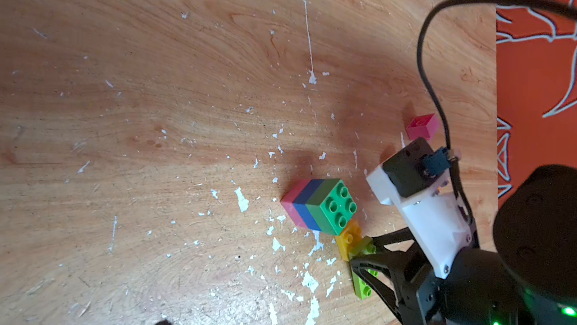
narrower than 57 mm, the green brick located at (330, 204)?
A: No B: Yes
Answer:
B
depth of the green brick located at (330, 204)
A: 102 mm B: 48 mm C: 217 mm
Answer:
C
